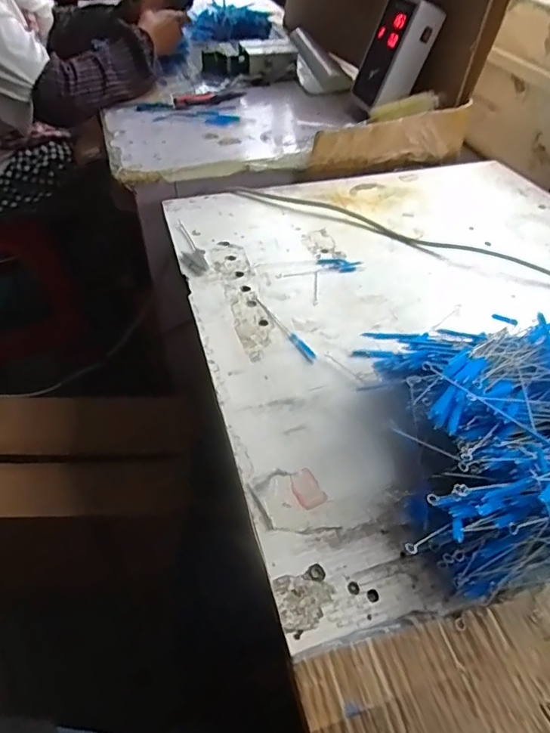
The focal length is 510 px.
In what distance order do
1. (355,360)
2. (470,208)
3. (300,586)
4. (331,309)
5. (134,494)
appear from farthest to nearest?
(134,494), (470,208), (331,309), (355,360), (300,586)

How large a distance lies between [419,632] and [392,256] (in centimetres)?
48.1

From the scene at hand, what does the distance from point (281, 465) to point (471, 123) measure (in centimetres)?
98.1

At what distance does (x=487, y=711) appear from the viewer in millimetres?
323

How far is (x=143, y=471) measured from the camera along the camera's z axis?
91.1 cm

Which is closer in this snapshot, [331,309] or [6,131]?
[331,309]

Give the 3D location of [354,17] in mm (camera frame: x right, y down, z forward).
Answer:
(185, -808, 1184)

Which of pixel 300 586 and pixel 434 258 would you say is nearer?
pixel 300 586

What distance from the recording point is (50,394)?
1049mm

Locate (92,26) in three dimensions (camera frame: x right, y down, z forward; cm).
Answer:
(-44.5, -83.0, 124.6)

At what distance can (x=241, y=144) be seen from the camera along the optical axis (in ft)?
2.881

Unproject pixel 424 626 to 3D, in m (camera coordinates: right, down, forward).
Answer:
(0.105, 0.182, 0.358)

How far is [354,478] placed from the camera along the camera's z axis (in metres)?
0.440

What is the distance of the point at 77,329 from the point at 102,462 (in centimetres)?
89.2

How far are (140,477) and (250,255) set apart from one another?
454 mm

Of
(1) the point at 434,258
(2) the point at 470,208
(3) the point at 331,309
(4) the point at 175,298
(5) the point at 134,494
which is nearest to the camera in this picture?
(3) the point at 331,309

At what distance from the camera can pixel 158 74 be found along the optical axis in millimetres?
1058

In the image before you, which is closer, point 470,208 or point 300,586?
point 300,586

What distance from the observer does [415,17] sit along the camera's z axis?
0.846 meters

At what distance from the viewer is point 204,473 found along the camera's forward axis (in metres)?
0.879

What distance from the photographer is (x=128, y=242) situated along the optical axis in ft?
4.742

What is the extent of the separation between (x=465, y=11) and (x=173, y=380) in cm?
81.2

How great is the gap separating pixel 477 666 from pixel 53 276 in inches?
58.53
